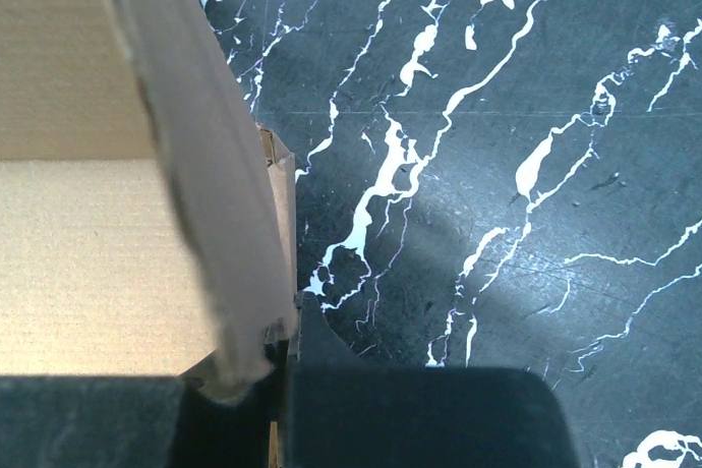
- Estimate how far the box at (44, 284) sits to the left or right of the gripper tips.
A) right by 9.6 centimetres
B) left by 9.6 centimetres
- B
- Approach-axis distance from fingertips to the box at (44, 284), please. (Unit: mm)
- 17 millimetres
